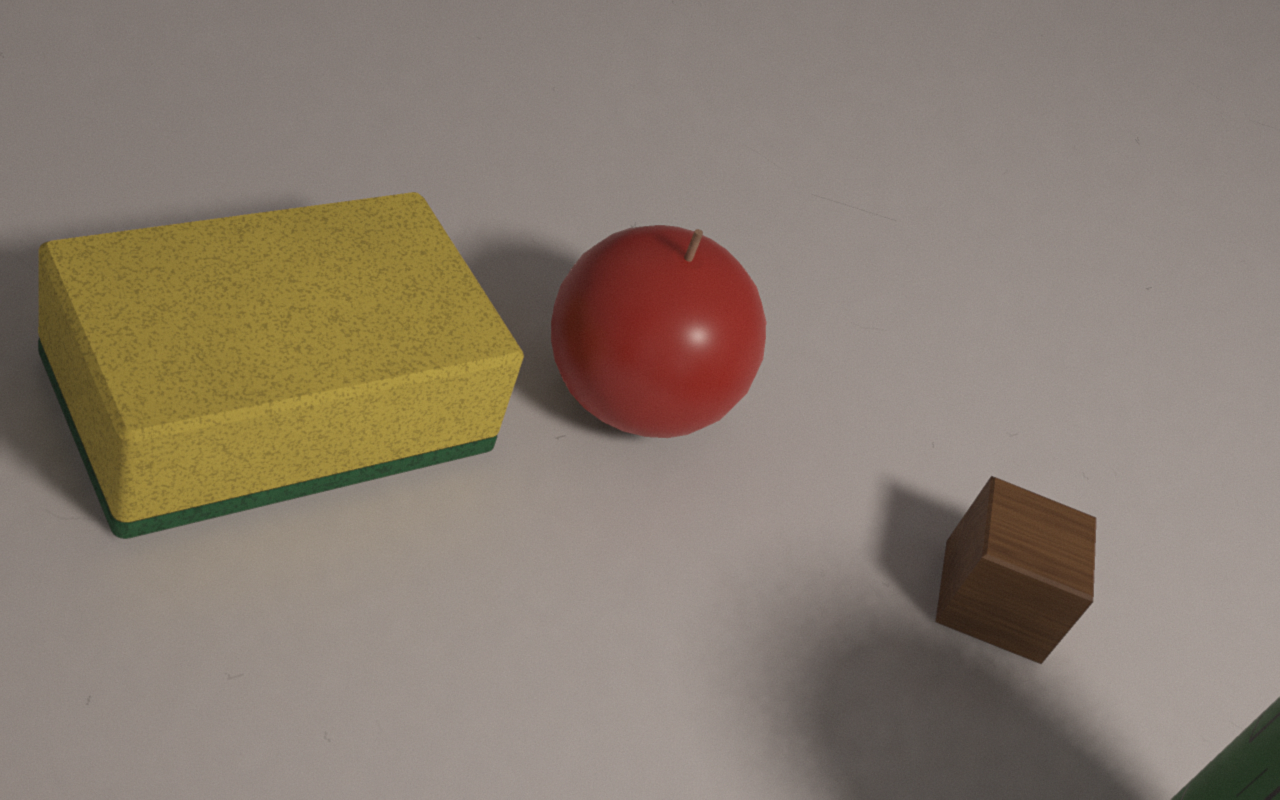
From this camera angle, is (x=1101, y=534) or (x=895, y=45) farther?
(x=895, y=45)

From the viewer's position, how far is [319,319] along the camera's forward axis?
0.401 metres

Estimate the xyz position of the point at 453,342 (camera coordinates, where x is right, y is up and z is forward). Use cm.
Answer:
(-5.1, 1.6, 40.9)

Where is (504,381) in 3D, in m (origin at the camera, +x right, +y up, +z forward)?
(-0.037, 0.005, 0.417)

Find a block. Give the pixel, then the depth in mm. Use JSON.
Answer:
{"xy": [1018, 570], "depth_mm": 422}

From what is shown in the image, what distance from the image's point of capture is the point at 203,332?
0.386 meters

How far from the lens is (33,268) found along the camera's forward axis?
0.440 metres

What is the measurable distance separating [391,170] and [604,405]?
5.35 inches

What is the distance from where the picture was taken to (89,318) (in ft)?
1.241

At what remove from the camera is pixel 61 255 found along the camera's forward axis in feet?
1.280

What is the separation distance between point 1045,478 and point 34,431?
31.3cm

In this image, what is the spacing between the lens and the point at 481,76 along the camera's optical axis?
1.866 ft

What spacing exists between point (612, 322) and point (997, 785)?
6.49 inches

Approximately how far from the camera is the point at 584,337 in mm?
429

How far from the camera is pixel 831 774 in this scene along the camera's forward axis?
0.398 meters

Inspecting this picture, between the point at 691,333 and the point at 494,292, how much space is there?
0.301 feet

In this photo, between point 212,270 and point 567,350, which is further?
point 567,350

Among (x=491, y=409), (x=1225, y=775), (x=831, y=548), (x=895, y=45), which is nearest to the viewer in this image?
(x=1225, y=775)
